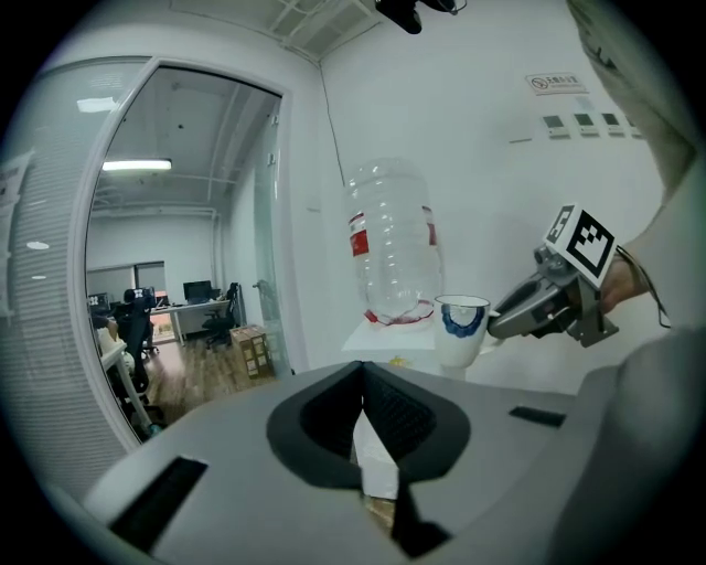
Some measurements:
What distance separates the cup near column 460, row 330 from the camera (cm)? about 17.9cm
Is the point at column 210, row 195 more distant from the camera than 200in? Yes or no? no
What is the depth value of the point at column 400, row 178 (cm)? about 35.8cm
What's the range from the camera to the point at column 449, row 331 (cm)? about 18.8cm
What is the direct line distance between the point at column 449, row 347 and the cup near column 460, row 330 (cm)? about 3.0cm
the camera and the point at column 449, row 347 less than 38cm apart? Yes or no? yes
